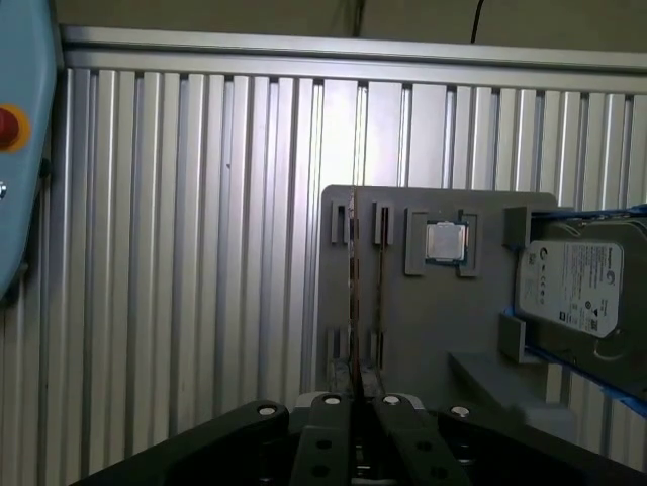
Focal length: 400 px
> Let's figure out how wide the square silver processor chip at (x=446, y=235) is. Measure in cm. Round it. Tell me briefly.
The real width of the square silver processor chip at (x=446, y=235) is roughly 3cm.
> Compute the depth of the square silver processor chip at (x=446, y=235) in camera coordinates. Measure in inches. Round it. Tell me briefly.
The camera sees the square silver processor chip at (x=446, y=235) at a depth of 13in.
